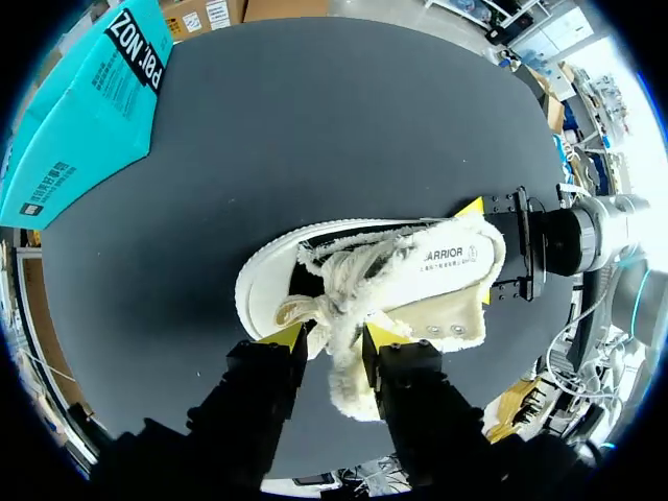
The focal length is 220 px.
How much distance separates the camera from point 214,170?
0.18 metres

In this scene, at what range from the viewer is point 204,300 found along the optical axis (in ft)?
0.58

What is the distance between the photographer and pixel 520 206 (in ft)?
0.59

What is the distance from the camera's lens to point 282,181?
193mm

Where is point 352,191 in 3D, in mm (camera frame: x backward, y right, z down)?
(-205, 15, -51)

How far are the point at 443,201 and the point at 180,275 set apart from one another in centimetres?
28.6

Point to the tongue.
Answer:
(350,376)

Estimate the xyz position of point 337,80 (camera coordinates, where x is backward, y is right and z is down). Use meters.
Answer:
(-0.204, 0.002, -0.190)

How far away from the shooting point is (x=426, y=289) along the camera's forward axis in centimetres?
18.8

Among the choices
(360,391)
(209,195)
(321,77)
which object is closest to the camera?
(360,391)

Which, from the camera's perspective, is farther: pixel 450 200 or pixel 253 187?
pixel 450 200

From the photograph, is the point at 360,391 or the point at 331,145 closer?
the point at 360,391

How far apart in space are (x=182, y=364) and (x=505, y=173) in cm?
49.3

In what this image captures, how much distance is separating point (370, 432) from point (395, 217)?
27.1cm

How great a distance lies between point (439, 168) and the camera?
0.735 ft

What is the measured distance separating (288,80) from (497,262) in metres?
0.30

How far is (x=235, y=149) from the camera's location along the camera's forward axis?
185mm

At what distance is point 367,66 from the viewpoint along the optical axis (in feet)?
0.69
